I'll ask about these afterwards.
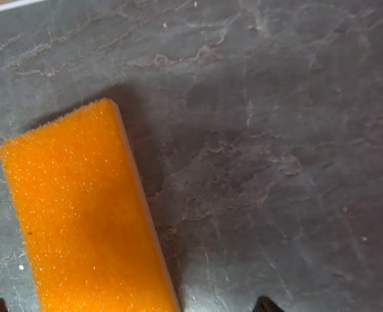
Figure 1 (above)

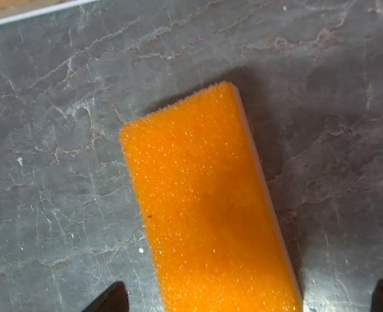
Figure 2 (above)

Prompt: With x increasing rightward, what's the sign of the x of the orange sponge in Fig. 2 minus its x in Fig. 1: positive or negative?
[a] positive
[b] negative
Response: a

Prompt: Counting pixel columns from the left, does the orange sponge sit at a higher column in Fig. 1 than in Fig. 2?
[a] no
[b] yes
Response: a

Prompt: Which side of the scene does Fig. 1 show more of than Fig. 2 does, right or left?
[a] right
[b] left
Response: a

